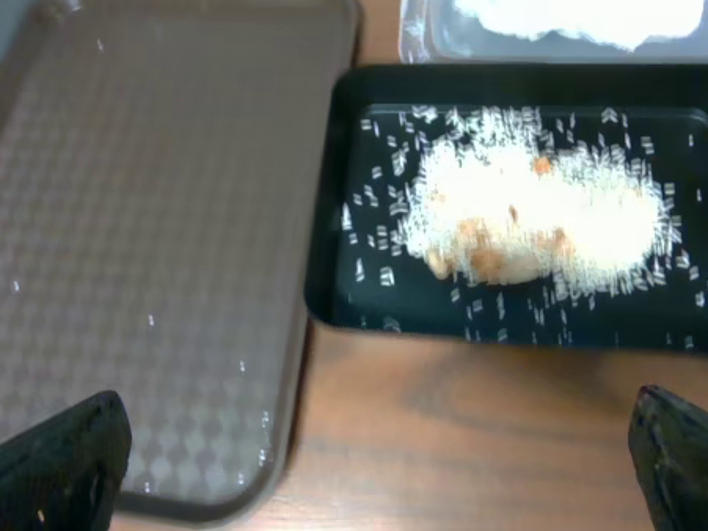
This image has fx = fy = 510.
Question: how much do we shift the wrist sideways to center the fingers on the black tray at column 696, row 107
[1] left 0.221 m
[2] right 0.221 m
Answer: [2] right 0.221 m

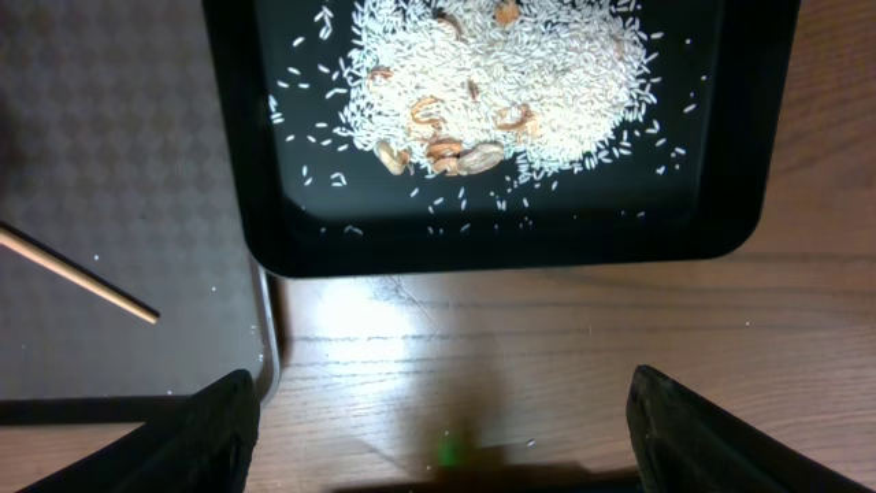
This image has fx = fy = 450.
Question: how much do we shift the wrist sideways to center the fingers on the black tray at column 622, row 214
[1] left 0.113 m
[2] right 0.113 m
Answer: [2] right 0.113 m

